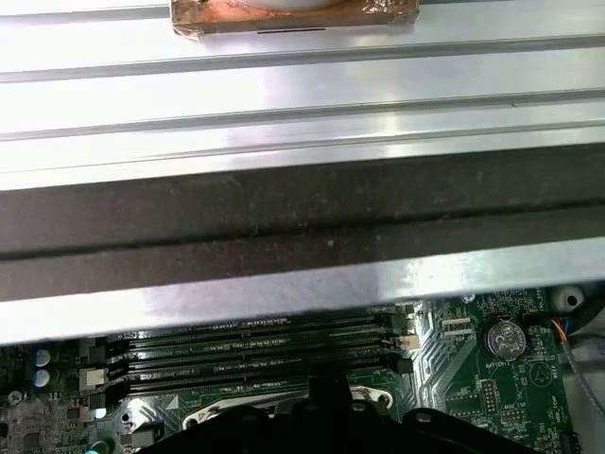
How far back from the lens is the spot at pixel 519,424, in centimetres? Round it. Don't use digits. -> Nineteen centimetres
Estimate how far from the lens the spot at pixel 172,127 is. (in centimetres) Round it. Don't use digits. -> Twenty-three centimetres
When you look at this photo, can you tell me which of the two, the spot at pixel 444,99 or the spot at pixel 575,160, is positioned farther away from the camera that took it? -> The spot at pixel 444,99
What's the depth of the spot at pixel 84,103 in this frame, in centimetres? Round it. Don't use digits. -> Twenty-three centimetres
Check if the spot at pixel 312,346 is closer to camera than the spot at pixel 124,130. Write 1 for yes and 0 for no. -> 1
